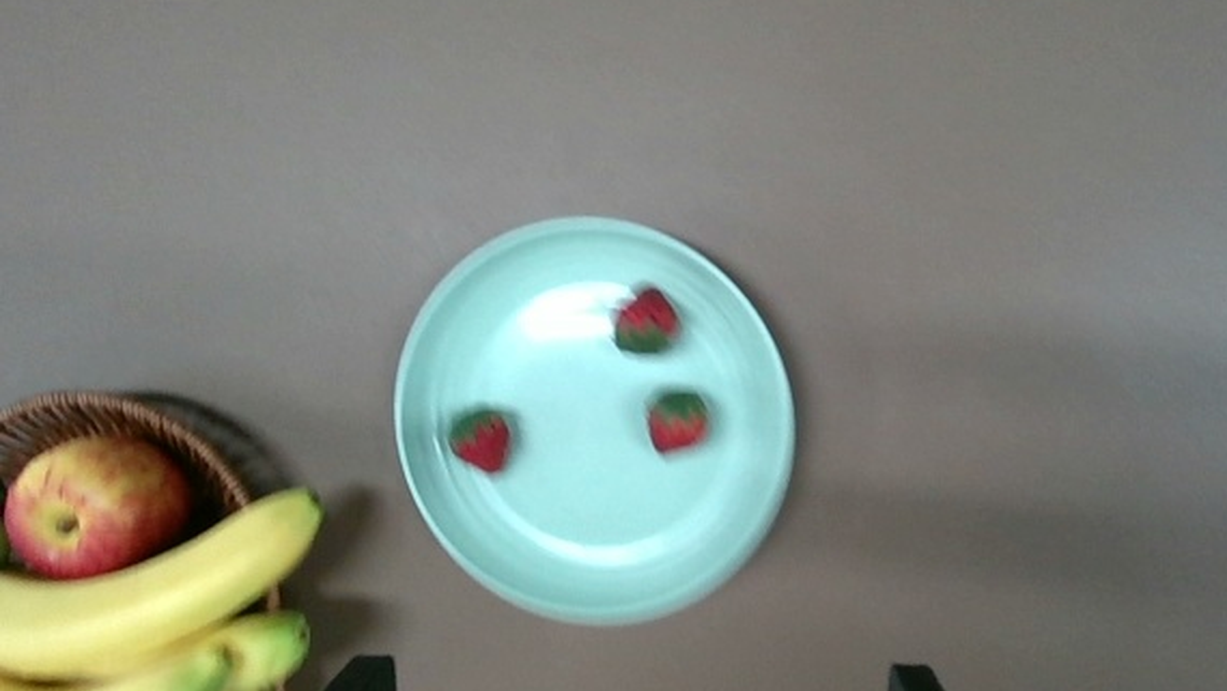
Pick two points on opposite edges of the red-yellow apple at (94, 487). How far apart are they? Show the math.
Real span ≈ 6.7 cm
Opposite edges: (82, 437), (115, 570)
Apparent span = sqrt((115 - 82)^2 + (570 - 437)^2) = 137 px
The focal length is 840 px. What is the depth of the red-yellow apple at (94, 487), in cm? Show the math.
Depth = focal length * real span / apparent span = 840 * 6.7 / 137 = 41.1 cm
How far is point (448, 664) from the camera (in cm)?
46.1
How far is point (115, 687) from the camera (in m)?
0.378
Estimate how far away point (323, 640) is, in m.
0.467
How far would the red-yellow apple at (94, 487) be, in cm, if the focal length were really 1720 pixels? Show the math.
Depth = focal length * real span / apparent span = 1720 * 6.7 / 137 = 84.1 cm
